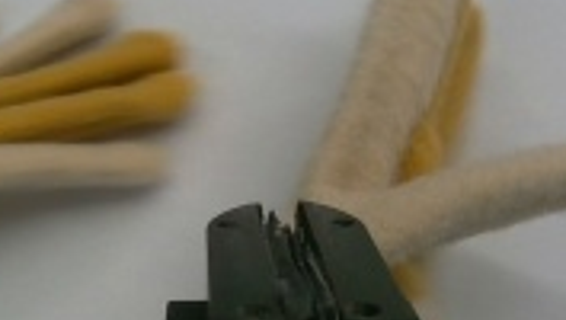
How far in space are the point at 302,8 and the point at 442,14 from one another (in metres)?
0.062

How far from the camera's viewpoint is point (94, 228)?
0.196 m

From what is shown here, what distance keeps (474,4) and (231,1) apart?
80 millimetres

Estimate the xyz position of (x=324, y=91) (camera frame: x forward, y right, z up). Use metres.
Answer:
(0.223, 0.012, 0.021)

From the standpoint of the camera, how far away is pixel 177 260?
191mm

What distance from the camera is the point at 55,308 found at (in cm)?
18.2

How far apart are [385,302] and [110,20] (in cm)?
17.2

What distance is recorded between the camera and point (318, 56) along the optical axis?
23.1cm

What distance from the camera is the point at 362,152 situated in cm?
17.4

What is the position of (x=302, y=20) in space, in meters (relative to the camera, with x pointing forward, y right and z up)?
(0.240, 0.006, 0.046)

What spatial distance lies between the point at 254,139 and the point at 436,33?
2.36 inches

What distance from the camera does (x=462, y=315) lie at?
0.183 m

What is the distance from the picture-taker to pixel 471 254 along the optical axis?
19.2 centimetres

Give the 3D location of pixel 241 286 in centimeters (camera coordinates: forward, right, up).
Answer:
(8.6, -0.5, -1.6)

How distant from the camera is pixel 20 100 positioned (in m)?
0.196

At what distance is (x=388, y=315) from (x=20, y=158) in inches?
5.16

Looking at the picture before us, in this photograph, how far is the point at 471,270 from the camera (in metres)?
0.190

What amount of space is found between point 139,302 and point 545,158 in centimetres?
10.9
